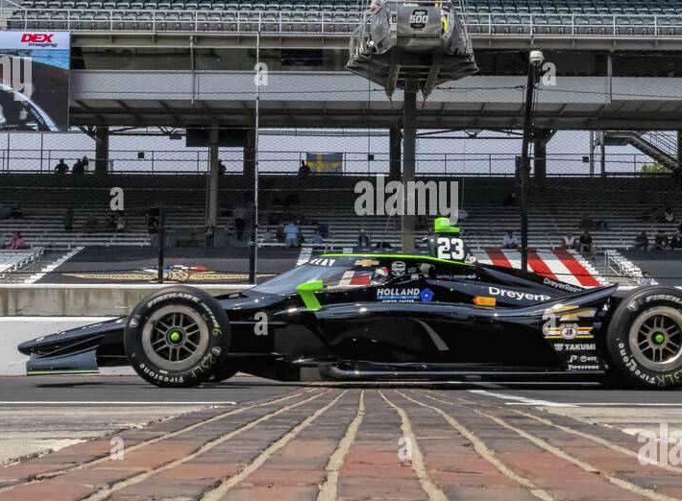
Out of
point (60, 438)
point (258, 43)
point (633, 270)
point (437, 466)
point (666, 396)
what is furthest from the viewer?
point (258, 43)

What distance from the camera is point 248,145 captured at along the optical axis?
2668 cm

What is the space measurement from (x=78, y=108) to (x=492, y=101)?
11052mm

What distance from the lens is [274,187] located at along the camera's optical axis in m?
26.5

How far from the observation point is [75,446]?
13.3ft

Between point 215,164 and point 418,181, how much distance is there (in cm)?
536

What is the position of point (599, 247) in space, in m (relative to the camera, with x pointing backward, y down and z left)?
(-23.14, -0.08, -6.06)

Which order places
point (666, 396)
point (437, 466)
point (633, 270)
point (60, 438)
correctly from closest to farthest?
point (437, 466)
point (60, 438)
point (666, 396)
point (633, 270)

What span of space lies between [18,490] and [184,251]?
60.4ft

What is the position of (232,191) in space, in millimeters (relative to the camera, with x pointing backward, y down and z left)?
(-24070, -1408, 2555)

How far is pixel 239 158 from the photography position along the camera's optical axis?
24.2 meters

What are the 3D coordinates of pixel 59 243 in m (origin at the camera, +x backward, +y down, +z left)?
(-23.66, -0.17, 6.49)

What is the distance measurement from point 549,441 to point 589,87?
2297 cm

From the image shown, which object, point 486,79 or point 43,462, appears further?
point 486,79

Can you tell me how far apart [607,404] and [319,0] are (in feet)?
77.9

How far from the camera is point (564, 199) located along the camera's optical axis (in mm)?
25515

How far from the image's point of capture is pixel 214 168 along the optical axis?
25.8 m

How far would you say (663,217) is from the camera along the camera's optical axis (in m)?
25.3

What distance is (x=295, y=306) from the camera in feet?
27.8

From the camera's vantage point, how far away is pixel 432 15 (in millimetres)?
18264

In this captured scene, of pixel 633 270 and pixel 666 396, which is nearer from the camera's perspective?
pixel 666 396

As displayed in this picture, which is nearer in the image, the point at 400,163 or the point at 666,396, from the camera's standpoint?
the point at 666,396

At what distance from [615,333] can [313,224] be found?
17214mm
